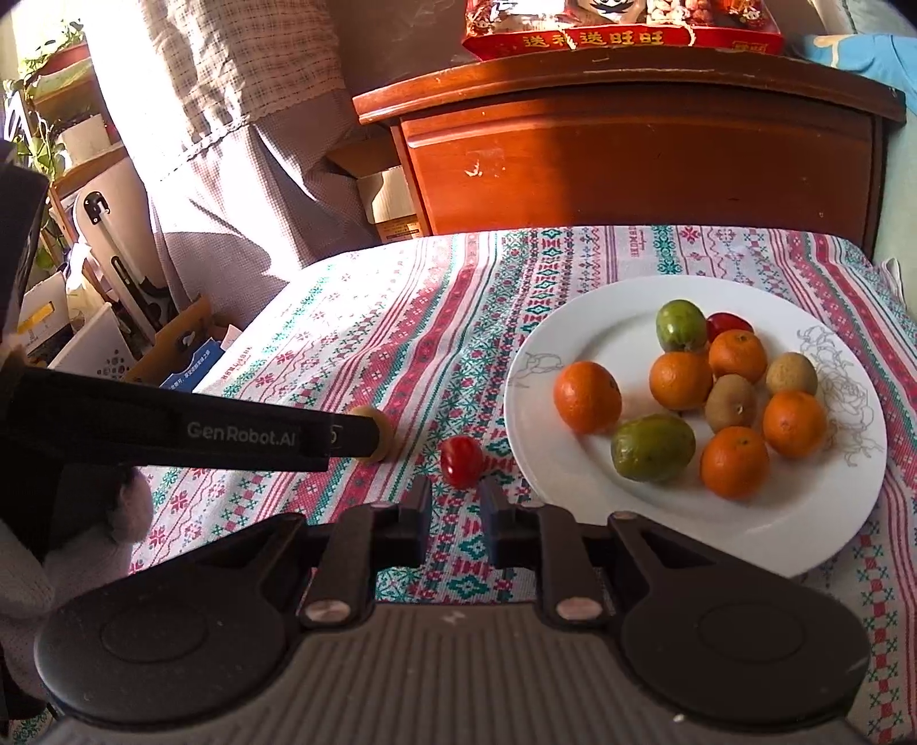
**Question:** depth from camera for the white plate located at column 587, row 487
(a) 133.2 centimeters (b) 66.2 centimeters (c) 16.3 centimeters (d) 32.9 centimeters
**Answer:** (c)

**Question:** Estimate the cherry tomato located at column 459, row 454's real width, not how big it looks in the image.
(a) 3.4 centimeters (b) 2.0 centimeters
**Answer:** (b)

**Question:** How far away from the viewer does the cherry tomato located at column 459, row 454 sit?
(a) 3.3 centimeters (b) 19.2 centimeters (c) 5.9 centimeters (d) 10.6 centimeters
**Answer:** (b)

